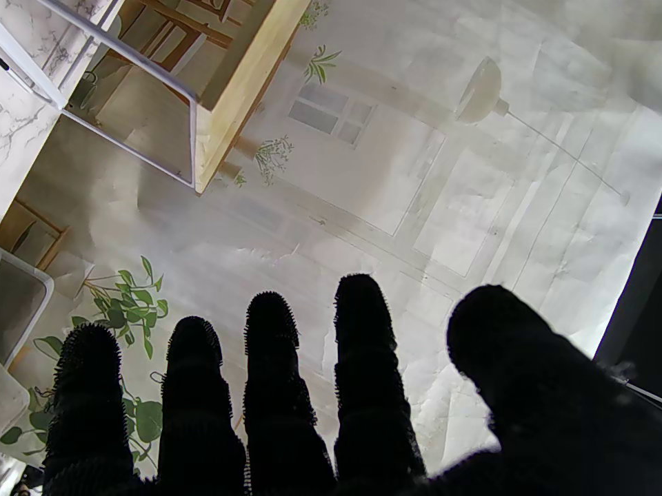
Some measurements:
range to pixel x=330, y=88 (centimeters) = 75
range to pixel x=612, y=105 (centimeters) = 84
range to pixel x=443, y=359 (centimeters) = 75
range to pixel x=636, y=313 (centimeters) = 198
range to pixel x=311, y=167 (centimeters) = 73
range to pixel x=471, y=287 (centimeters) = 77
